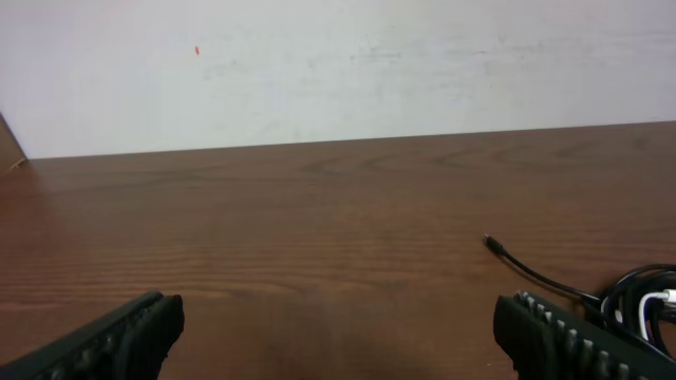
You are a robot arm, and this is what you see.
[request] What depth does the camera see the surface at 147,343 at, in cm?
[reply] Looks like 8.4 centimetres.
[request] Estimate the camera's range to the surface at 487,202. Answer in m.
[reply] Estimated at 0.434 metres.
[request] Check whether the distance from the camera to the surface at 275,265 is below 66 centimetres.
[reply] Yes.
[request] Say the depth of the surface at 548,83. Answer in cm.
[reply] It's about 58.7 centimetres away.
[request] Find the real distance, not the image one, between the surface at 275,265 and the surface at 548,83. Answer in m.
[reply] Estimated: 0.552 metres.
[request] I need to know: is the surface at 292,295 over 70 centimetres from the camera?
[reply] No.
